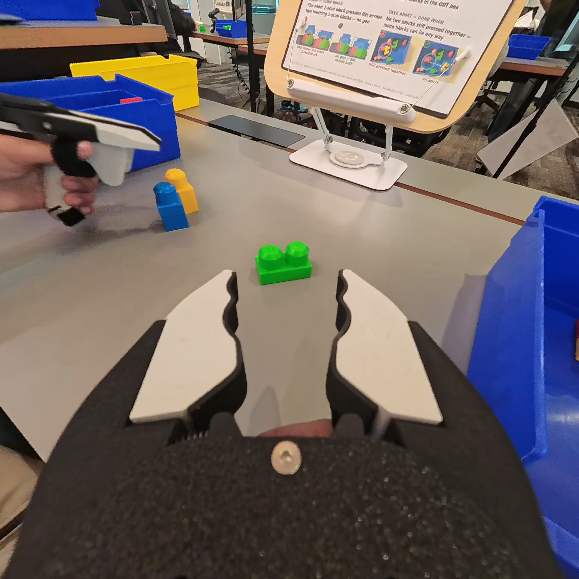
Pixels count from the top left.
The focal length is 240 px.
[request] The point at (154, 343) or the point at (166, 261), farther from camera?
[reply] the point at (166, 261)
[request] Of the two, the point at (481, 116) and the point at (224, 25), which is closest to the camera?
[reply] the point at (224, 25)
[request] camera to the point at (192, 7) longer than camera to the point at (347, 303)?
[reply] yes
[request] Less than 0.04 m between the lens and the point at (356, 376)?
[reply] no
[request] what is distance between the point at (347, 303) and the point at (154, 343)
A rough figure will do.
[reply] 0.07 m
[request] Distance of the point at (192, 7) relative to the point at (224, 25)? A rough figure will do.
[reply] 3.27 m
